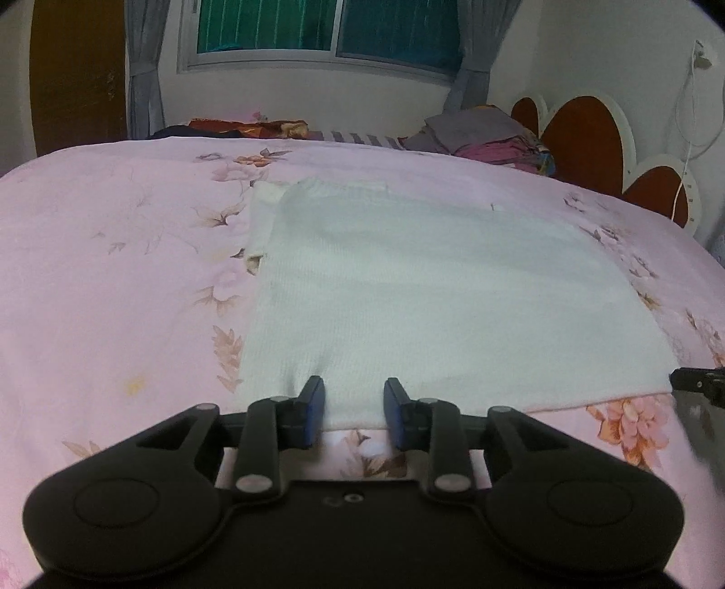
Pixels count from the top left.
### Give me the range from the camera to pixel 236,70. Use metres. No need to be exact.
1.38

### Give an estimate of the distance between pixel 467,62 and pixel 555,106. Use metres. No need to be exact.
0.54

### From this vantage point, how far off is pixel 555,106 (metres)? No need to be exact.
1.28

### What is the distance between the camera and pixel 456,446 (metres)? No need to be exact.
0.08

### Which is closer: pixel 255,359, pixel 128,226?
pixel 255,359

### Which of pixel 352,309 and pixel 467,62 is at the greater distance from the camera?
pixel 467,62

